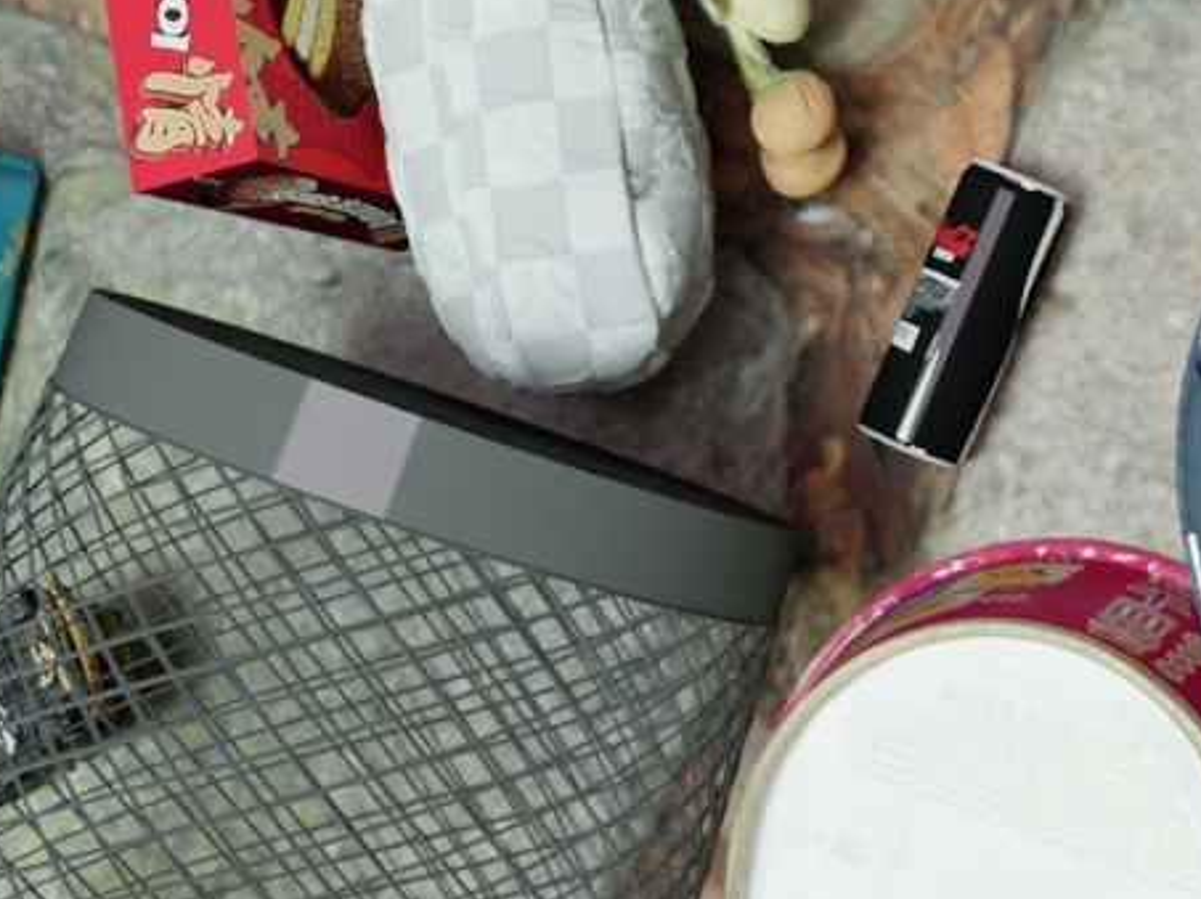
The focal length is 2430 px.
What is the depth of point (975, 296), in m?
0.650
